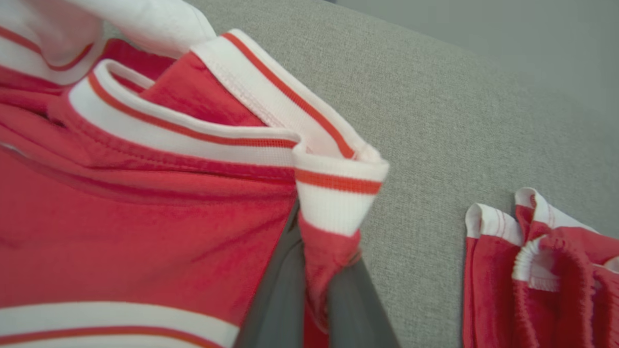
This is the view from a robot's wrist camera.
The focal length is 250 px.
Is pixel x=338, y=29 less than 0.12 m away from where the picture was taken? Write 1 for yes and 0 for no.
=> 0
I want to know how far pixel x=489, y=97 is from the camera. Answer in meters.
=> 0.217 m
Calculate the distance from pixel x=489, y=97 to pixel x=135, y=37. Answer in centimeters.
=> 26.1 cm
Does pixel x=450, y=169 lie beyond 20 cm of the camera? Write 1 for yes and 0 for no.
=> 0
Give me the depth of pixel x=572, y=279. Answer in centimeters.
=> 11.7 cm
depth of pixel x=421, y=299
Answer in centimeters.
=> 13.0 cm
